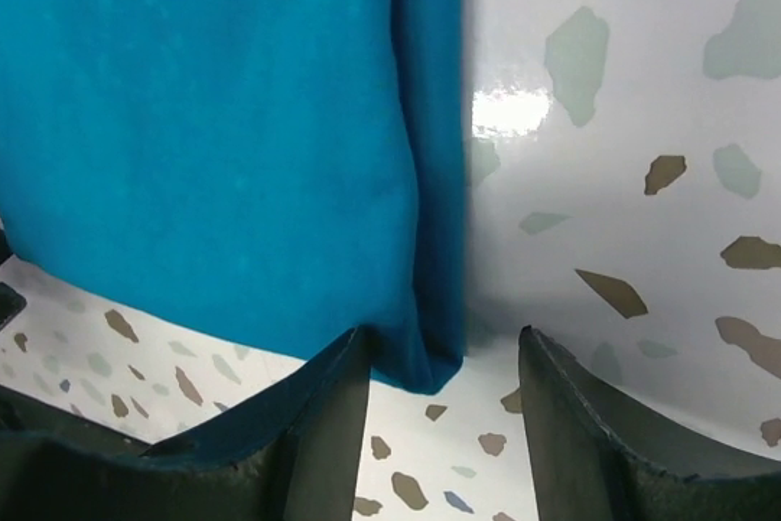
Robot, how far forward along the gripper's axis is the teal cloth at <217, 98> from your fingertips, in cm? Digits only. 4.9
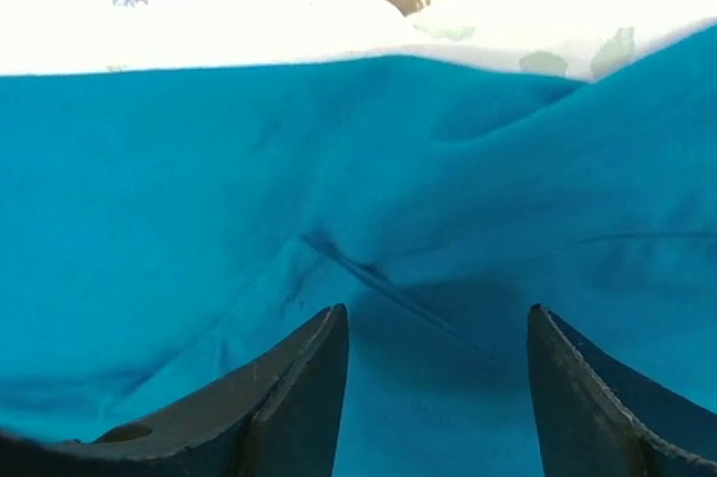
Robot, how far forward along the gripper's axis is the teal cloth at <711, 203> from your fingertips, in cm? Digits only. 1.7
